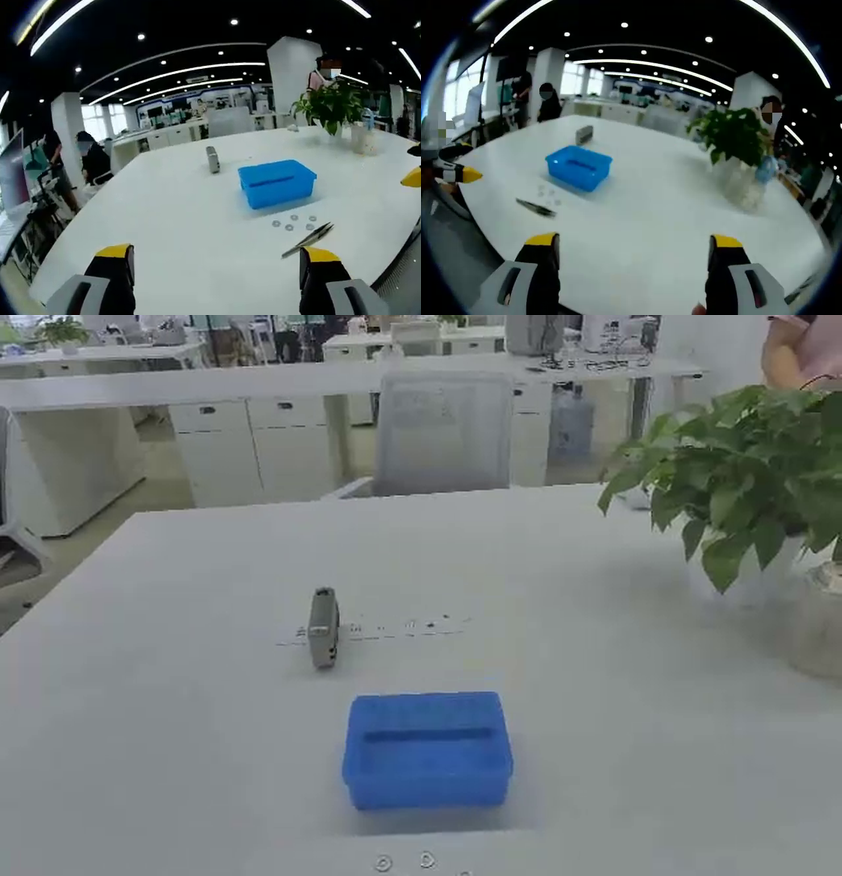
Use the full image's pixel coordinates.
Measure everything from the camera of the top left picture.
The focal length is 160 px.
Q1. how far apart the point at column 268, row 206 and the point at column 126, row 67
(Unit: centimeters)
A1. 431.7

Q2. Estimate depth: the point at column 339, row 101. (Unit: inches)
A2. 19.5

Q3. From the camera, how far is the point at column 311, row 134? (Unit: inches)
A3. 34.7

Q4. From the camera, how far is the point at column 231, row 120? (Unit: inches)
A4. 69.8

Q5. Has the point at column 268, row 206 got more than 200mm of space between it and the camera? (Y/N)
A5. Y

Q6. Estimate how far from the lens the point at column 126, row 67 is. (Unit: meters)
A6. 3.087

